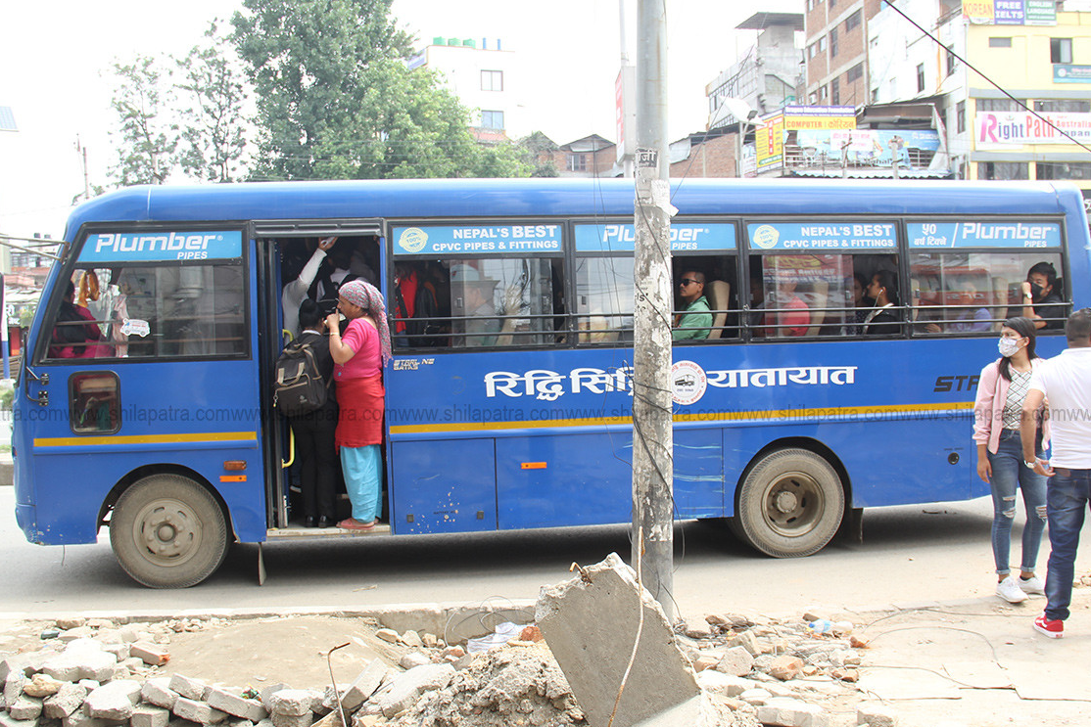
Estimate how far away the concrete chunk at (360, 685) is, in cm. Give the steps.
Endpoints: (384, 663), (342, 710)
Real size ≈ 27.7 cm
Size in the image = √((384 - 342)² + (710 - 663)²) = 63 px
Focal length ≈ 900 px
Depth = focal length × real size / size in the image = 900 × 27.7 / 63 = 395.7 cm
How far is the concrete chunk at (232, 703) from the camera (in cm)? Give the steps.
Endpoints: (206, 693), (266, 716)
Real size ≈ 28.7 cm
Size in the image = √((266 - 206)² + (716 - 693)²) = 64 px
Depth = focal length × real size / size in the image = 900 × 28.7 / 64 = 403.6 cm
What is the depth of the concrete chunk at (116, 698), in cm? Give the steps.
Endpoints: (84, 700), (139, 700)
Real size ≈ 24.3 cm
Size in the image = 139 - 84 = 55 px
Depth = focal length × real size / size in the image = 900 × 24.3 / 55 = 397.6 cm
